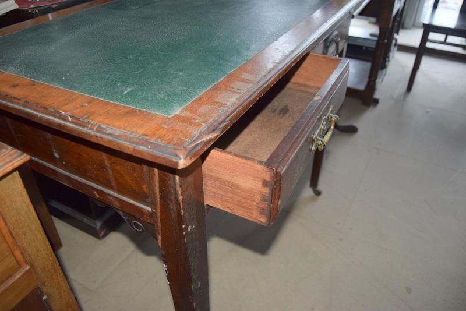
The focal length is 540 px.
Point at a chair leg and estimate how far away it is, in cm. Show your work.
Location: (418, 59)
Endpoints: (408, 91), (427, 29)
Apparent size = sqrt((427 - 408)^2 + (91 - 29)^2) = 65 px
Actual size ≈ 38.0 cm
Depth = focal length * actual size / apparent size = 540 * 38.0 / 65 = 315.7 cm
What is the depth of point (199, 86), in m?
1.38
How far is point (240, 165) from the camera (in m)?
1.35
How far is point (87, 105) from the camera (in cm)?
131.6
